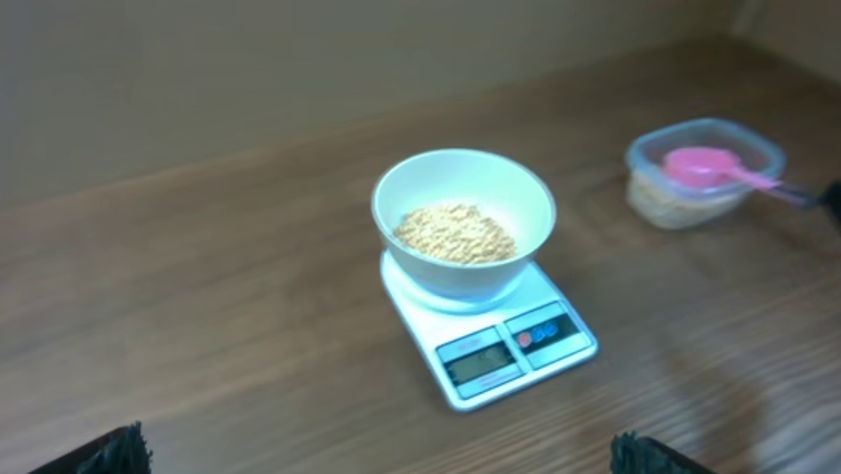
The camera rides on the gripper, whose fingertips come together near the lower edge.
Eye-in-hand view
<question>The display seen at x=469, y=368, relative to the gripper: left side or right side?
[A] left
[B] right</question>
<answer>[B]</answer>
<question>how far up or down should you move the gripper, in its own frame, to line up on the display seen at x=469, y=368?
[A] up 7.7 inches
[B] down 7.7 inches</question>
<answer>[B]</answer>
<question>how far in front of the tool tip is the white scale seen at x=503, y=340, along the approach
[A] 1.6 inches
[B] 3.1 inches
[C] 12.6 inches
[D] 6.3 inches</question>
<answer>[C]</answer>
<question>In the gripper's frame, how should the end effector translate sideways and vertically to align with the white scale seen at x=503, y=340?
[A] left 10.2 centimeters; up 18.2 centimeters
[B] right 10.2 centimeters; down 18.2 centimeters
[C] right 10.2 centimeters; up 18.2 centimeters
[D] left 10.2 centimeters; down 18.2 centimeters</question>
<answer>[B]</answer>
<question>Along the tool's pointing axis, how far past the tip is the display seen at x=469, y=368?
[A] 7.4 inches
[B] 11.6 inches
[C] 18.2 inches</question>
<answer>[B]</answer>
